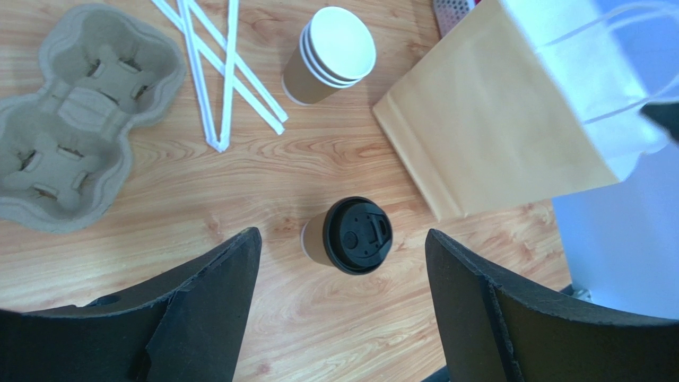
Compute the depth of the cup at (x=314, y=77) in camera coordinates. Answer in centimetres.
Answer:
40.2 centimetres
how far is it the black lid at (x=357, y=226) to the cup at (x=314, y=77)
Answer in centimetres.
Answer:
18.0 centimetres
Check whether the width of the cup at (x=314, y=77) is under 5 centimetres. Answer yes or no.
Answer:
no
